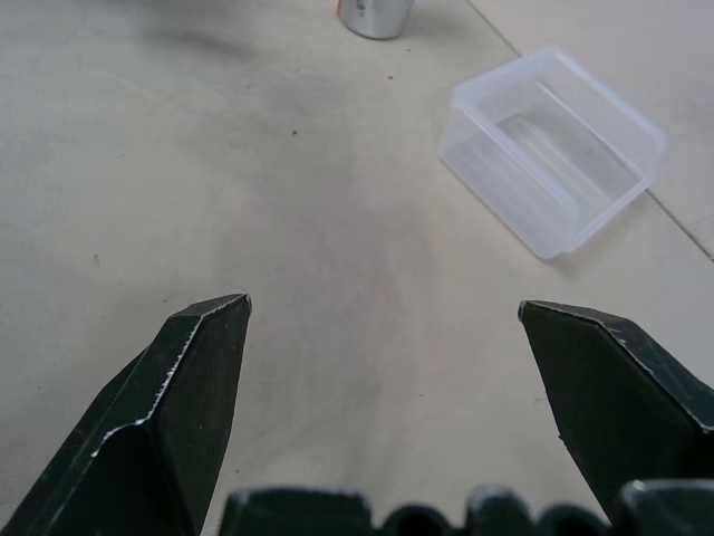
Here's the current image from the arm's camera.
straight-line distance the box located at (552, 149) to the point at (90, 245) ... 27.9 centimetres
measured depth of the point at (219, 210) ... 20.7 centimetres
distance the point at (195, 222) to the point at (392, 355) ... 10.7 centimetres
